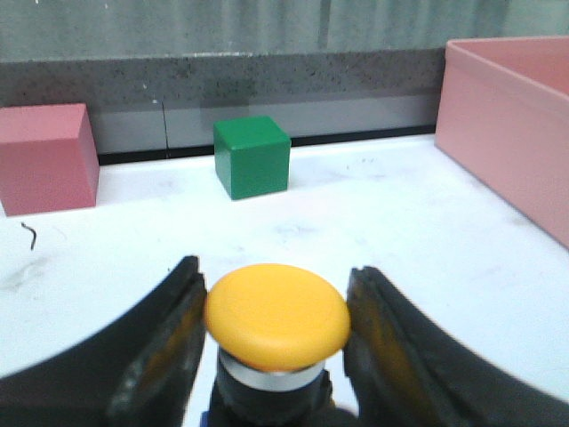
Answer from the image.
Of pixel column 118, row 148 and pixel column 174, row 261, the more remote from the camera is pixel column 118, row 148.
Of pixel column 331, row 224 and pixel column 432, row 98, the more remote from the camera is pixel column 432, row 98.
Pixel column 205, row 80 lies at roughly 37 centimetres from the camera.
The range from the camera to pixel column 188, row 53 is 35 centimetres.
